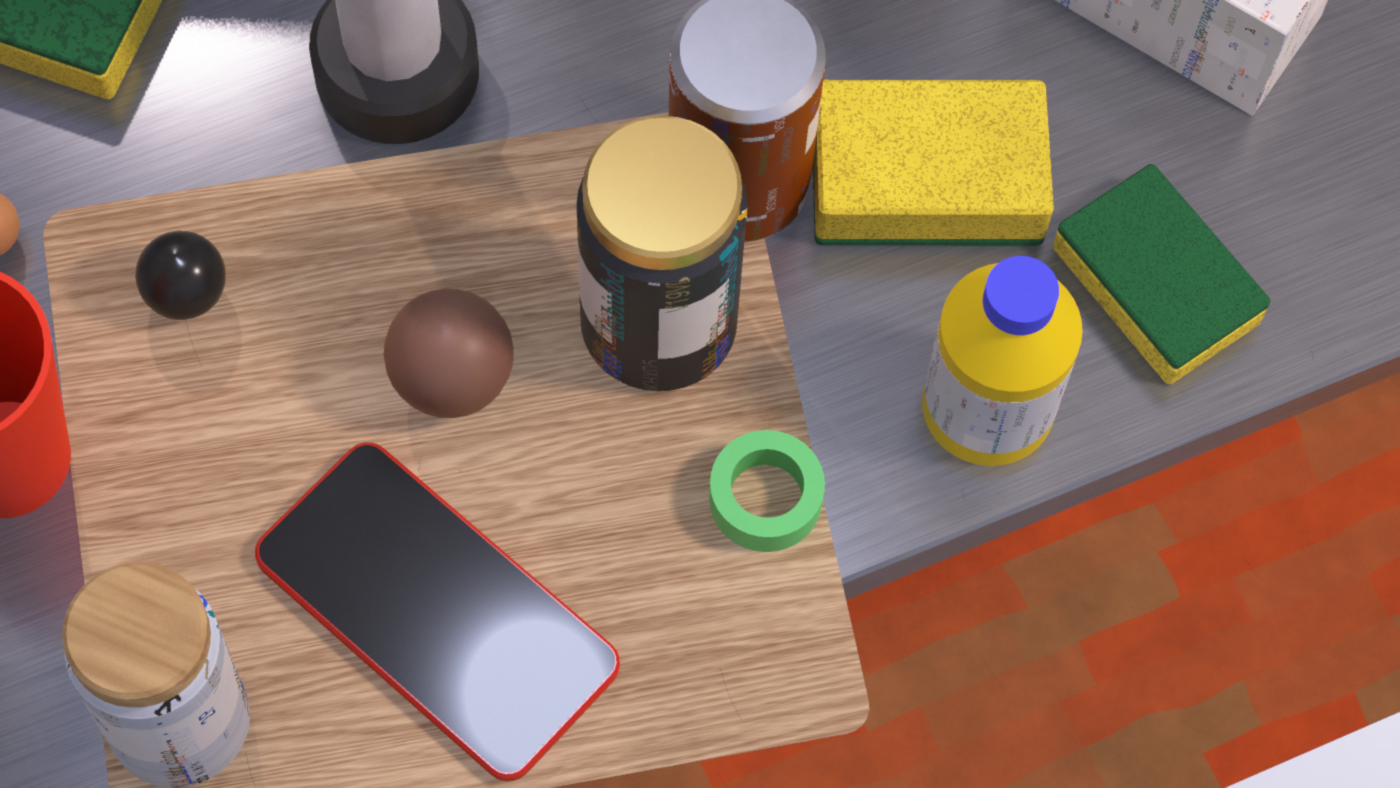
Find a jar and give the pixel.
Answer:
[660,252]

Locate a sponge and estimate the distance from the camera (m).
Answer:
(1160,273), 1.299 m

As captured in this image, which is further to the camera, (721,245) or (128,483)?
(128,483)

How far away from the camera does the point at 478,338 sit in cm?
124.7

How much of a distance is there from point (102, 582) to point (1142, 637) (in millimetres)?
1227

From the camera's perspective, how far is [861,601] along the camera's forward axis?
2.212 m

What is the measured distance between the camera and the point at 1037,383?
47.61 inches

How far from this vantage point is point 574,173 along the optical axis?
1339 millimetres

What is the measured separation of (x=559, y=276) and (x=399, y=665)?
0.198 meters

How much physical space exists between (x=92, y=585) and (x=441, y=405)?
19.3 cm

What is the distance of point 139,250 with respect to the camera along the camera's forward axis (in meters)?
1.318

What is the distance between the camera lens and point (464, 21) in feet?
4.360

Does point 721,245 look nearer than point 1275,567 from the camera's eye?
Yes

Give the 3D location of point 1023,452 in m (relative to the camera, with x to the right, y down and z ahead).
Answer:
(0.143, 0.026, 1.281)

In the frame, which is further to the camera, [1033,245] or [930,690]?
[930,690]

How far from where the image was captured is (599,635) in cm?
124.4

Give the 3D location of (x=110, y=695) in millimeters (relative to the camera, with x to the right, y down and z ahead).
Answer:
(-225, 115, 1107)

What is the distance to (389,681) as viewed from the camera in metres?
1.235

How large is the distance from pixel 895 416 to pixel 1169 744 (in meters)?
0.951
